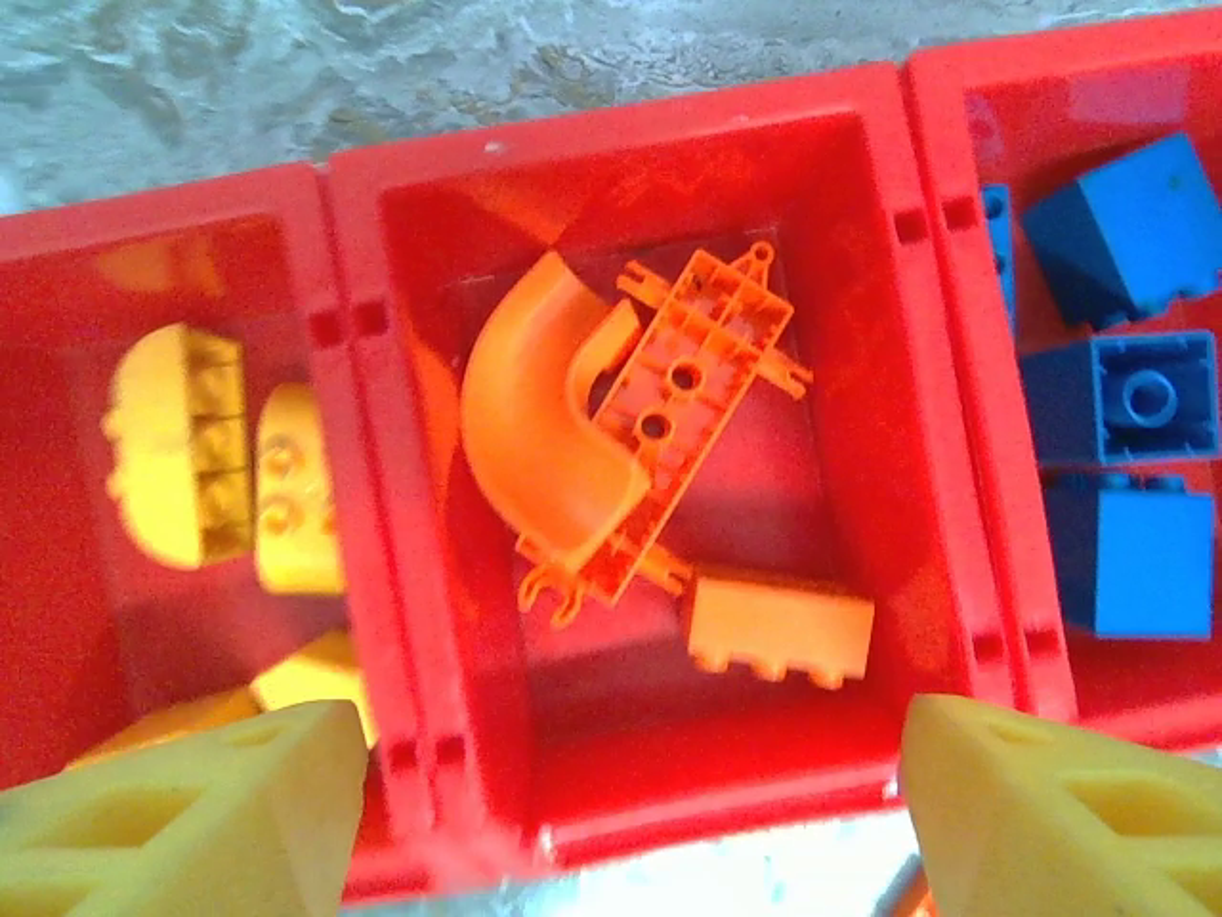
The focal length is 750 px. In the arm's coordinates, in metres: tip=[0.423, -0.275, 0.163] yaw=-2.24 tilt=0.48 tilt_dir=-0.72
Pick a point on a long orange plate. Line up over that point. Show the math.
Long orange plate: pixel (688, 392)
Where the gripper would land: (619, 604)
Error right in the image: about 0.018 m
Error up in the image: about 0.058 m
Image right, in the arm's axes = (cos(yaw), sin(yaw)) = (cos(-2.24), sin(-2.24)) = (-0.620, -0.784)
Image up, in the arm's axes = (-sin(yaw), cos(yaw)) = (0.784, -0.620)
Move = error right * image right + error up * image up = 0.018 * (-0.620, -0.784) + 0.058 * (0.784, -0.620) = (0.034, -0.050) m
Target = tip + move = (0.423, -0.275) + (0.034, -0.050) = (0.457, -0.325) m
Distance to move = sqrt(0.034^2 + (-0.050)^2) = 0.060 m
Lined up already (within 0.02 m)? 0.060 >= 0.02, so no
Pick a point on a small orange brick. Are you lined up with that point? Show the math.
Small orange brick: pixel (781, 625)
Where the gripper would land: (619, 604)
Error right in the image: about 0.042 m
Error up in the image: about -0.005 m
Image right, in the arm's axes = (cos(yaw), sin(yaw)) = (cos(-2.24), sin(-2.24)) = (-0.620, -0.784)
Image up, in the arm's axes = (-sin(yaw), cos(yaw)) = (0.784, -0.620)
Move = error right * image right + error up * image up = 0.042 * (-0.620, -0.784) + (-0.005) * (0.784, -0.620) = (-0.030, -0.030) m
Target = tip + move = (0.423, -0.275) + (-0.030, -0.030) = (0.393, -0.305) m
Distance to move = sqrt((-0.030)^2 + (-0.030)^2) = 0.042 m
Lined up (within 0.02 m)? 0.042 >= 0.02, so no
